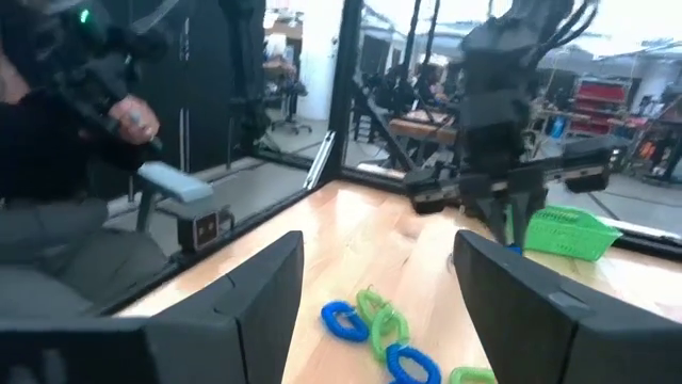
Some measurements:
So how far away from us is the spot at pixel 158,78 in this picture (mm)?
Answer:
2714 mm
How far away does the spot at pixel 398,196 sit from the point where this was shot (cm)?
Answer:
76.4 cm
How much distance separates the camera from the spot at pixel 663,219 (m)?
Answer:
3.325 m
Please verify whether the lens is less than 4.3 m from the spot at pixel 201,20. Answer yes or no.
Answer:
yes
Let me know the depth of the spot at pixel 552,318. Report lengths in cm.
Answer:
6.9 cm
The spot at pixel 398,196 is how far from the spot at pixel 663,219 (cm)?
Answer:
397.0 cm
